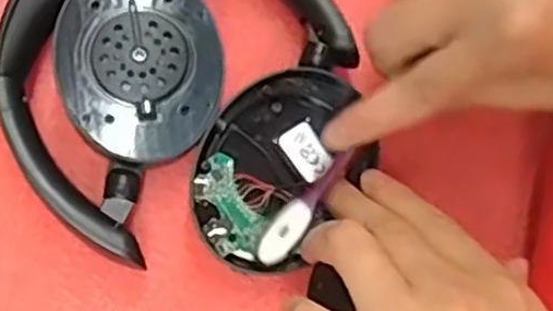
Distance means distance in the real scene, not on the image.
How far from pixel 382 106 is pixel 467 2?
1.96 inches

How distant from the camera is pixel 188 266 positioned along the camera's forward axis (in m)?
0.34

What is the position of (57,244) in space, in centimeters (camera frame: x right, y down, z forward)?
(-9.5, 3.9, 33.1)

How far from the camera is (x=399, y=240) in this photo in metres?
0.28

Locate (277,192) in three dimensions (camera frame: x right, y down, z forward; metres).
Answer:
(0.000, 0.016, 0.334)

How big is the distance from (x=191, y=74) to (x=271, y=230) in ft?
0.24

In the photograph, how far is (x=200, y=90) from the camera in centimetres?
32.7

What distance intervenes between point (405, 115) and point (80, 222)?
136 millimetres

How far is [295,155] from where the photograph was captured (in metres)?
0.34

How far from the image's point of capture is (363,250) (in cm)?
27.0

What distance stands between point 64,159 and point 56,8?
6.8 centimetres

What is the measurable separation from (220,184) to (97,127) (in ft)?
0.19

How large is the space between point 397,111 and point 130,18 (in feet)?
0.39

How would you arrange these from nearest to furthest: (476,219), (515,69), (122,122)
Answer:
1. (515,69)
2. (122,122)
3. (476,219)

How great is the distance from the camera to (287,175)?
344mm

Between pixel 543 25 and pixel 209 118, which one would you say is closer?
pixel 543 25

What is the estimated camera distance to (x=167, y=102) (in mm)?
322

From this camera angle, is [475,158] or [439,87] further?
[475,158]

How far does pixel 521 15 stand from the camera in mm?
272

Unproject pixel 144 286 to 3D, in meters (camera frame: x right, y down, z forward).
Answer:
(-0.057, 0.056, 0.331)

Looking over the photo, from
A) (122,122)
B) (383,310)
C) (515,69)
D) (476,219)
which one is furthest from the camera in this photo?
(476,219)

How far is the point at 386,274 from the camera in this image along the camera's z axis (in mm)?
264
